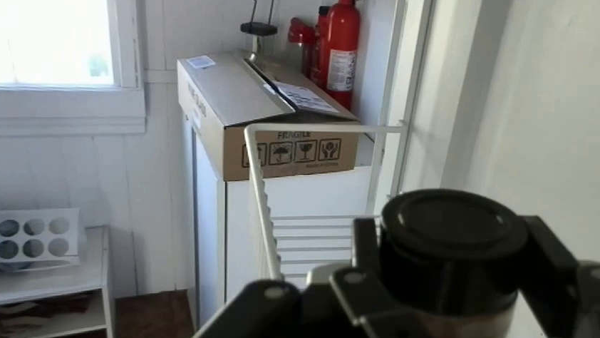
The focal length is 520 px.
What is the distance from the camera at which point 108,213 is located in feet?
5.230

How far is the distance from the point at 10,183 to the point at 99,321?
440 mm

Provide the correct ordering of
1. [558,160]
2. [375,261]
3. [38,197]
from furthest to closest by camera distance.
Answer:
[38,197] > [558,160] > [375,261]

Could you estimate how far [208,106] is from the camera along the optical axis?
0.981 metres

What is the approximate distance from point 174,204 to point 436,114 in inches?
54.75

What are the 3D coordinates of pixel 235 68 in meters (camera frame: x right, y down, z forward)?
(-0.134, -0.212, 1.137)

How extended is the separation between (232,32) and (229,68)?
0.312 m

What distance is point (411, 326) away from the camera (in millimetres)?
96

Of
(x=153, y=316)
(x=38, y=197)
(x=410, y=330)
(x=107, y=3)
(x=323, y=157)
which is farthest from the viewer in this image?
(x=153, y=316)

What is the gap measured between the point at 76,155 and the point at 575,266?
152.3 cm

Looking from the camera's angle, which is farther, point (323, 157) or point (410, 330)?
point (323, 157)

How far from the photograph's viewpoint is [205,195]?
113.1cm

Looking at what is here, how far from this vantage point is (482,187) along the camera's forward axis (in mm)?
290

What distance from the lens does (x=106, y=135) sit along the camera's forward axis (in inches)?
58.33

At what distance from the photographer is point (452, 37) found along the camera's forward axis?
302 millimetres

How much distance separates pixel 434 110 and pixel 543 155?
0.097 metres

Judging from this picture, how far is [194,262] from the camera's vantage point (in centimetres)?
146.5

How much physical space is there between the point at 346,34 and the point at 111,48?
625 millimetres

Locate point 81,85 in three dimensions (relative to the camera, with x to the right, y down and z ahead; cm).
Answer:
(-55.6, -21.4, 141.6)

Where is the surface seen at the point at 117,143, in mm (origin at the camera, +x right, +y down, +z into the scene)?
(-496, -68, 1500)

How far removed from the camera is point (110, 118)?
1.458m

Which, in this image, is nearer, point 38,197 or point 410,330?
point 410,330

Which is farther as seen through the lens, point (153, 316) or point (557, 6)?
point (153, 316)
